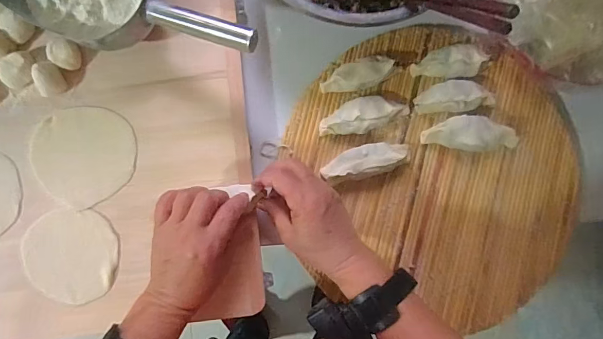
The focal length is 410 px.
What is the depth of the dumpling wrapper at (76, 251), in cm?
43.0
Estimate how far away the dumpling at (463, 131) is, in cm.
45.6
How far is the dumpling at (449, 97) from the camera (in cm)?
45.9
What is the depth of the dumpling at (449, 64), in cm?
45.9
